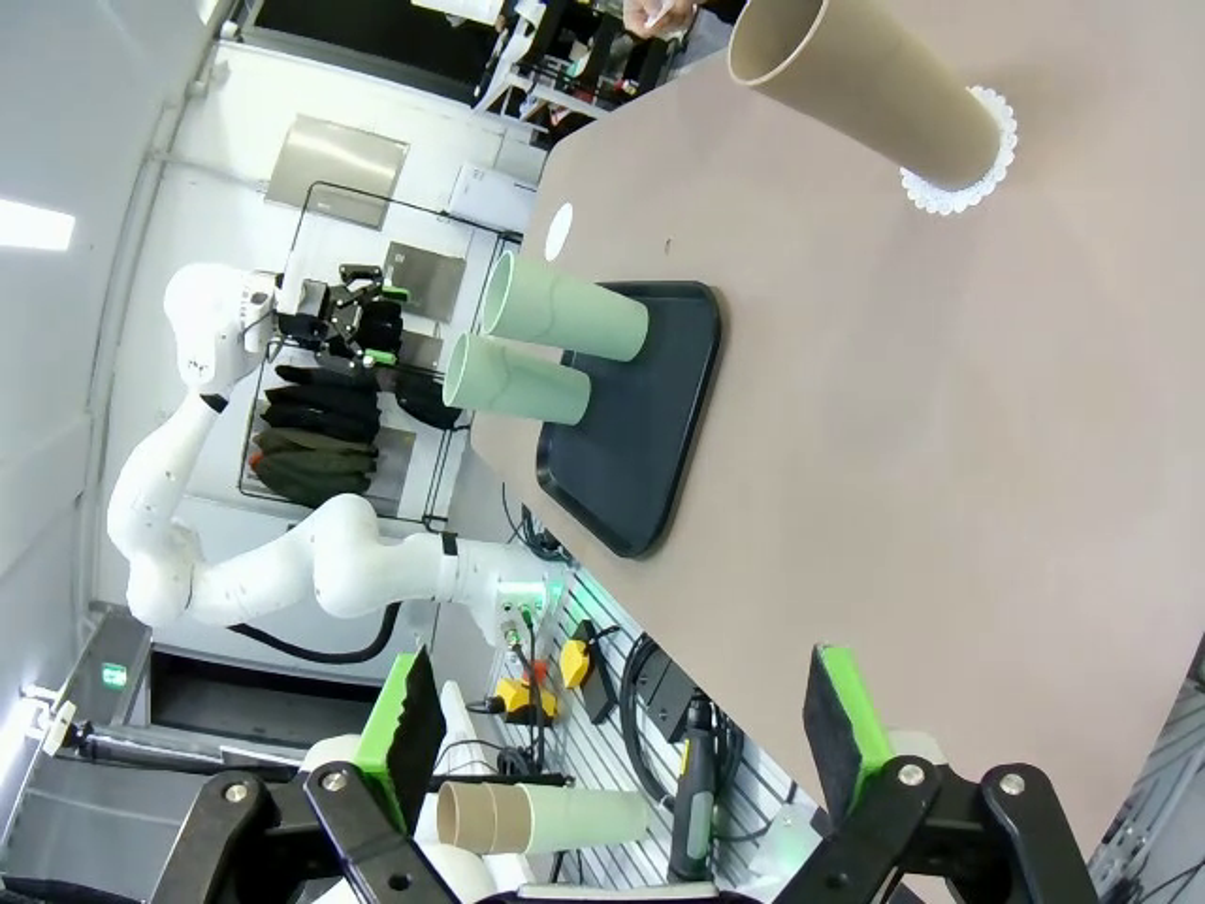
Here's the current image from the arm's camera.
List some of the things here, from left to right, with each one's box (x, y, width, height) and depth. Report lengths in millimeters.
green exit sign: [102, 663, 26, 26]; 3890 mm
brown paper cup: [437, 782, 58, 71]; 681 mm
light green cup: [442, 333, 149, 93]; 721 mm
light green cup: [484, 250, 164, 112]; 626 mm
brown paper cup: [484, 785, 49, 68]; 707 mm
black tray: [537, 282, 184, 275]; 692 mm
brown paper cup: [729, 0, 271, 190]; 278 mm
white paper doily: [900, 87, 119, 130]; 386 mm

